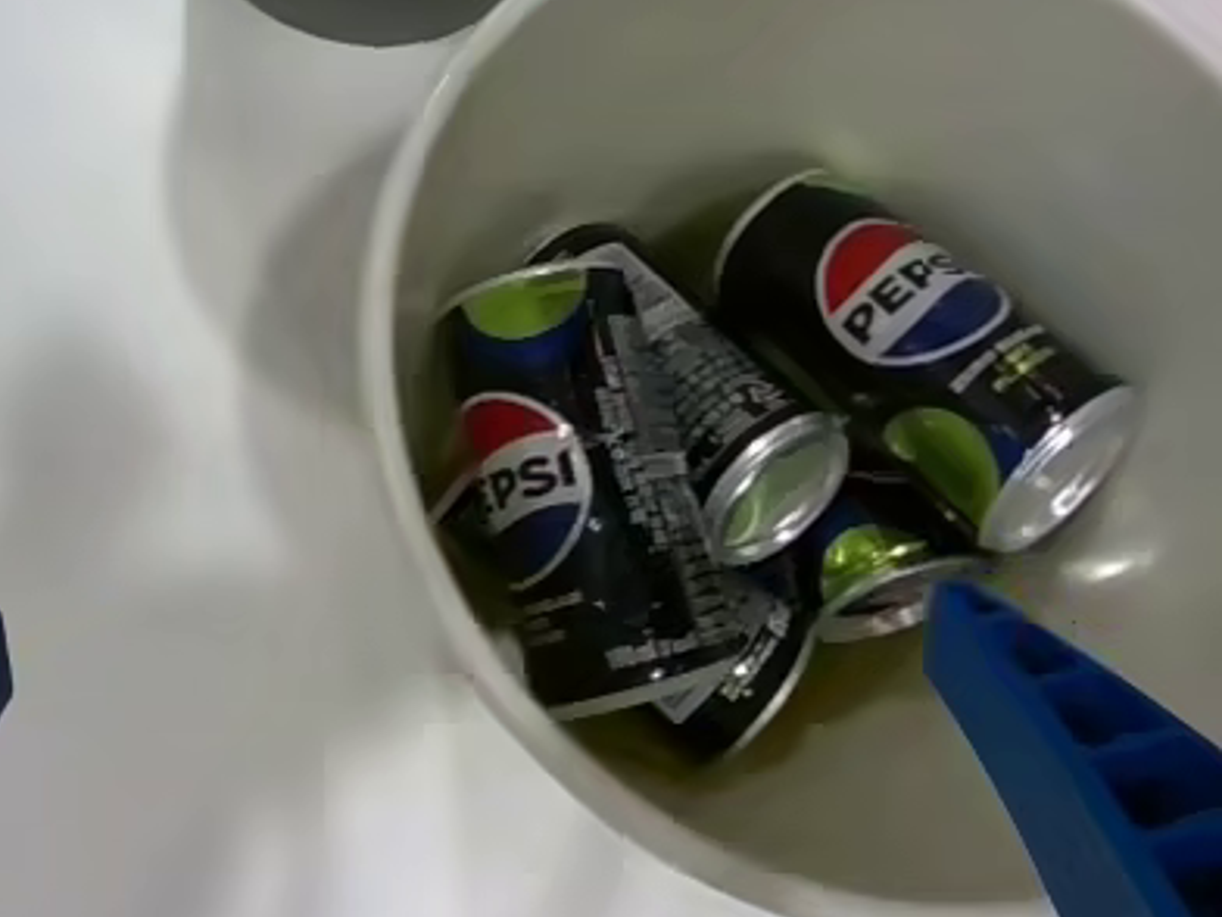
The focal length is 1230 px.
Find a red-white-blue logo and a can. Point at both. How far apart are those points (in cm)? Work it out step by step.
Red-white-blue logo: pixel (877, 291), depth ≈ 31.7 cm
Can: pixel (949, 375), depth ≈ 30.2 cm
Gap across the image ≈ 2.4 cm
Depth gap = 31.7 - 30.2 = 1.5 cm
Straight-line distance = sqrt(gap across the image^2 + depth gap^2) = sqrt(2.4^2 + 1.5^2) = 2.8 cm
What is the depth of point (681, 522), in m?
0.289
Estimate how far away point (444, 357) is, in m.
0.314
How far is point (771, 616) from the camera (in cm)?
33.6
